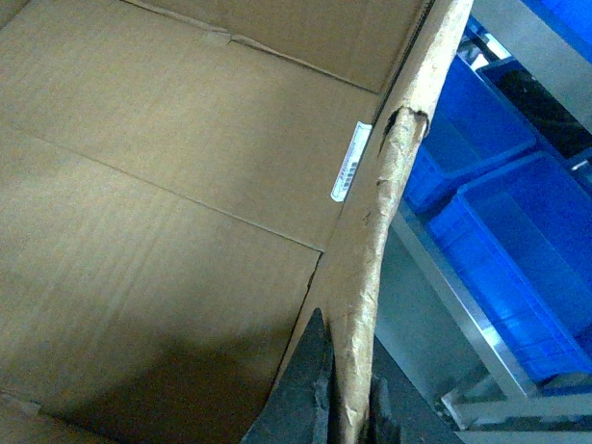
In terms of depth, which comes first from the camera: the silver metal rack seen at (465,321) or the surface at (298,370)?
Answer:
It's the surface at (298,370).
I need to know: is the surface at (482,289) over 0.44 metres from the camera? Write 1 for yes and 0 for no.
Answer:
1
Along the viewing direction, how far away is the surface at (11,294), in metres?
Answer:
Around 0.238 metres.
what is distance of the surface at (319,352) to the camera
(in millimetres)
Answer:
Somewhere near 77 millimetres.
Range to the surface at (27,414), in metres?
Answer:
About 0.214 metres.
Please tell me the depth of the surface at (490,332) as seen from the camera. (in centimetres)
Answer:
The camera is 78.6 centimetres from the surface at (490,332).
